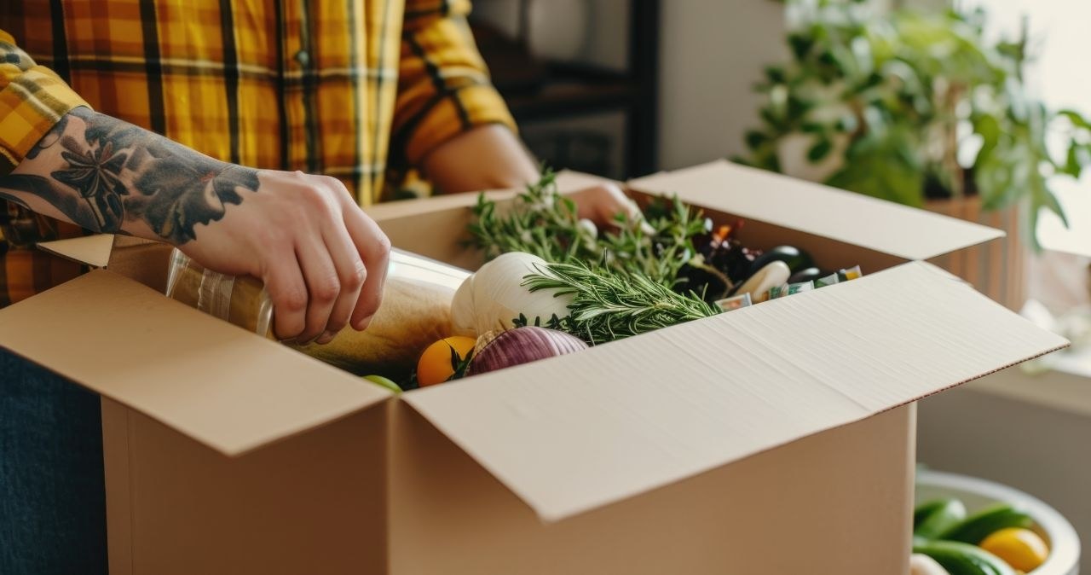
Between the open cardboard box flap at <724, 387> and the white onion at <505, 297>, the one lying at greater depth is the white onion.
Judging from the image, the white onion at <505, 297> is about 0.087 metres long.
At full length, the red onion at <522, 348> measures close to 0.075 metres.
